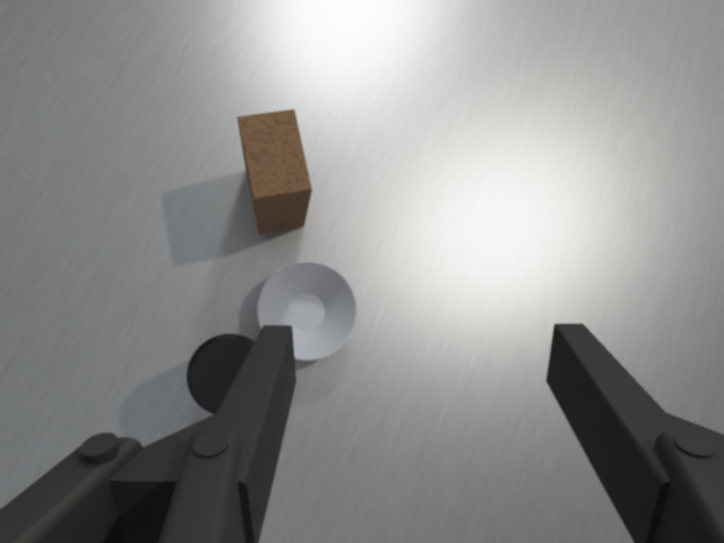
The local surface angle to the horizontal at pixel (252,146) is 0 deg.
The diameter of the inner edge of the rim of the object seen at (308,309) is 97 millimetres.
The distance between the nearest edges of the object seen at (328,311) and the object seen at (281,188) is 42 millimetres.
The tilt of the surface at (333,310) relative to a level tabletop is 46 deg.
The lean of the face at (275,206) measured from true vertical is 0 deg.
